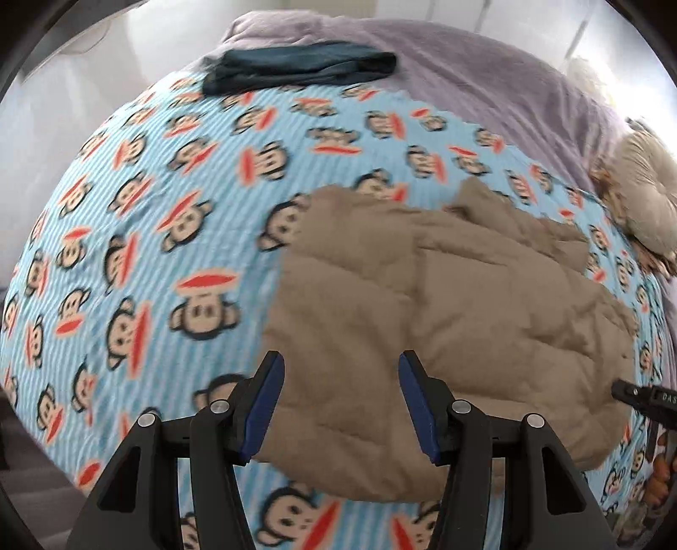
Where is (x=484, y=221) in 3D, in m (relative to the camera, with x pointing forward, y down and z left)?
(0.274, -0.082, -0.173)

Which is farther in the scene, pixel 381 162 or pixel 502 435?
pixel 381 162

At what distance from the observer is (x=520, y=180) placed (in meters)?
0.40

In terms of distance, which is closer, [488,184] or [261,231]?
[261,231]

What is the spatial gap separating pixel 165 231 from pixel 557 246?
0.53 m

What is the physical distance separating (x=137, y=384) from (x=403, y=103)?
0.62m

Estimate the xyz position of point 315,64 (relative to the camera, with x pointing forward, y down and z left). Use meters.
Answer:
(0.420, -0.496, 0.057)

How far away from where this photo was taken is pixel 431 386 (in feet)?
0.27

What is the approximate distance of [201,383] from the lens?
0.21m

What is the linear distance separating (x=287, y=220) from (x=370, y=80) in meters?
0.47

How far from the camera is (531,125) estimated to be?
1.707ft

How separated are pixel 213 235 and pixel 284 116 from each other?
9.54 inches

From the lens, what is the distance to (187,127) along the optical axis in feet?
1.09

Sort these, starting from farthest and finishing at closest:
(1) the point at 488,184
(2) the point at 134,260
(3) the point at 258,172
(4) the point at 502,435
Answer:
(1) the point at 488,184 > (3) the point at 258,172 > (2) the point at 134,260 > (4) the point at 502,435

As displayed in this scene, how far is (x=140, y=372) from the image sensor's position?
0.658 ft

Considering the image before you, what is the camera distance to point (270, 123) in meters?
0.34

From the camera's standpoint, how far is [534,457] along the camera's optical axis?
0.05 meters

